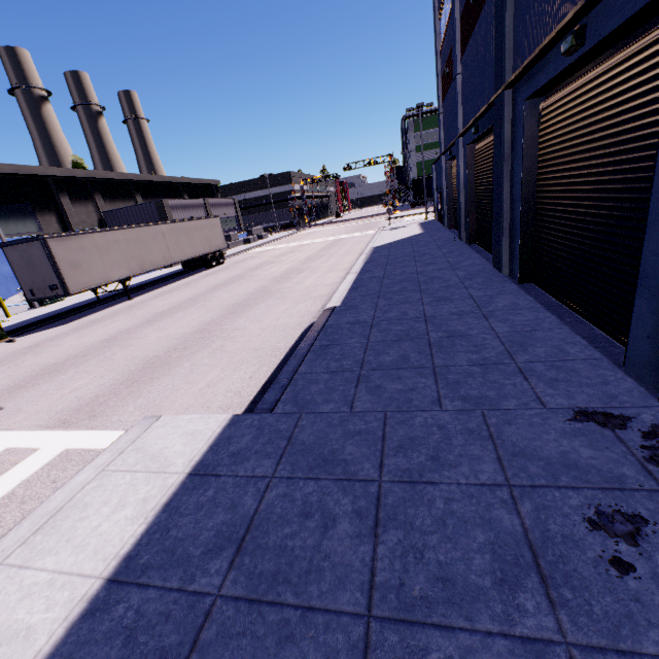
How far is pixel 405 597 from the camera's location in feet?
8.08

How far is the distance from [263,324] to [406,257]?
834 cm

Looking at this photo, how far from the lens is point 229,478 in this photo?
3936 millimetres

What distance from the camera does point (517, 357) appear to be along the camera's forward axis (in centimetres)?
541

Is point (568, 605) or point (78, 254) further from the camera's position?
point (78, 254)

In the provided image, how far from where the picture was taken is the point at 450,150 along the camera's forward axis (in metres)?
19.6

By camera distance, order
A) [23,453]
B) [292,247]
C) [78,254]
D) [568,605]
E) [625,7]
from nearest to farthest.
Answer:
1. [568,605]
2. [625,7]
3. [23,453]
4. [78,254]
5. [292,247]

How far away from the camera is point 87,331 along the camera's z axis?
13.6 metres

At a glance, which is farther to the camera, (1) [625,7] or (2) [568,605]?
(1) [625,7]

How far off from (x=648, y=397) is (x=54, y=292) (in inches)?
812

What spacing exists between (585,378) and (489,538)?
3.06 meters

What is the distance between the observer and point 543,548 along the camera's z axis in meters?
2.62

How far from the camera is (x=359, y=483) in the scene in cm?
354

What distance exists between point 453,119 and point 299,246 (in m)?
17.7

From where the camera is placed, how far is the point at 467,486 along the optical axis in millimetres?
3273

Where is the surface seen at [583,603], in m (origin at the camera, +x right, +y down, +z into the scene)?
(1.73, 1.88, 2.25)

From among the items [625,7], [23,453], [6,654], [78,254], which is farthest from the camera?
[78,254]

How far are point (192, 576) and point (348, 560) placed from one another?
1388 millimetres

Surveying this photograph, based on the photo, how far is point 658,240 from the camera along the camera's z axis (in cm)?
400

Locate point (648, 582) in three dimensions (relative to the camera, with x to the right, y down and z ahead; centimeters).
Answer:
(223, 177, 230)

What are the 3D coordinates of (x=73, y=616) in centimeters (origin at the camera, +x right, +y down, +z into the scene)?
(-213, 238, 274)

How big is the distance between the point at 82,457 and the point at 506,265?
1137 cm

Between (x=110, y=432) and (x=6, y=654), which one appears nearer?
(x=6, y=654)
